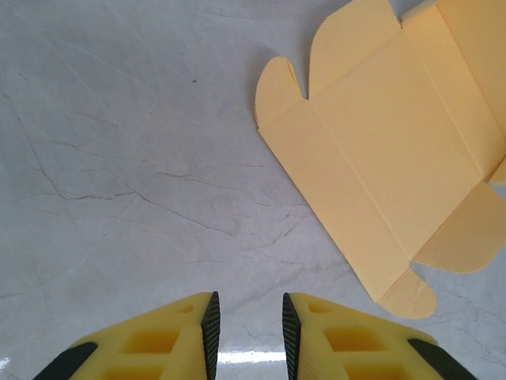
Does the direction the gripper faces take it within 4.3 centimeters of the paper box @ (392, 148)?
No
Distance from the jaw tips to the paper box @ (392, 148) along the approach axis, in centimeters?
14.7 centimeters
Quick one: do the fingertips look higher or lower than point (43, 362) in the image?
Higher
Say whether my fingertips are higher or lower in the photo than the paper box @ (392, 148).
Lower
